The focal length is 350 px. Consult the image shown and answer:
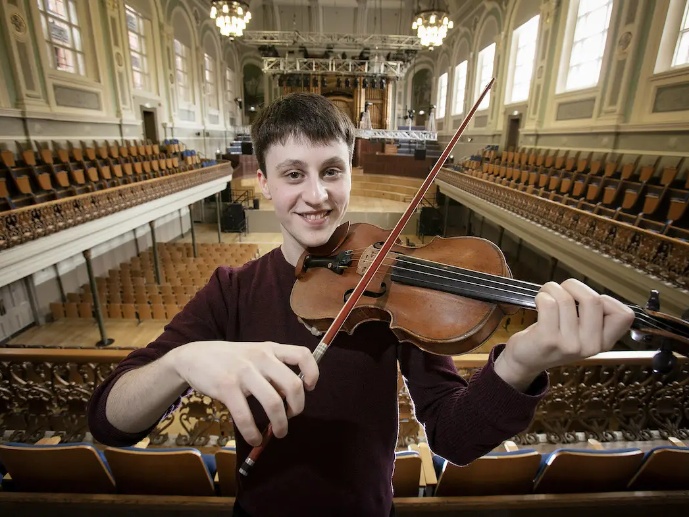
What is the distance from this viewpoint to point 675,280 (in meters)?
3.63

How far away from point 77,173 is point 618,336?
840cm

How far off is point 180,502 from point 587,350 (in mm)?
1992

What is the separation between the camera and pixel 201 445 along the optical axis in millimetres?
2443

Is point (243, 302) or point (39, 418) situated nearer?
point (243, 302)

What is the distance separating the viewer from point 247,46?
2033 cm

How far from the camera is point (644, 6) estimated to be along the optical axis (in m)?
6.37

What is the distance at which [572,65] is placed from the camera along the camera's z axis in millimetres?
8959

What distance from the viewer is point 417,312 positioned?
98cm

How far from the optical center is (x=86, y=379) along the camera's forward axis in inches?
96.1

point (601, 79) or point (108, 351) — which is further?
point (601, 79)

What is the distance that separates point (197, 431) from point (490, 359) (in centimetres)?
236

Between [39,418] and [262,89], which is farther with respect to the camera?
[262,89]

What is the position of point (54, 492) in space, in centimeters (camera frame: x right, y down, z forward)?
(-152, 123, 178)

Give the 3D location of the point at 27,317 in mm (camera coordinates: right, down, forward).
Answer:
(-6035, 1131, 6471)

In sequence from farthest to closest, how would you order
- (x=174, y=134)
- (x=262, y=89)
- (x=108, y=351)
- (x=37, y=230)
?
(x=262, y=89) > (x=174, y=134) > (x=37, y=230) > (x=108, y=351)

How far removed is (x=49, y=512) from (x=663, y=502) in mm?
3176

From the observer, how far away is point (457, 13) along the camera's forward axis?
16.1 m

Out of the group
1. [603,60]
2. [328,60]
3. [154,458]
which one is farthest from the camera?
[328,60]

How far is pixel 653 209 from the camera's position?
5.07 metres

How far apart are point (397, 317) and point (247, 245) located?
9966 millimetres

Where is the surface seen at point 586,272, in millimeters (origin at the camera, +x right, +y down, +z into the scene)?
(3440, 208, 4973)

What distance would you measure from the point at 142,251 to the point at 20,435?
876cm
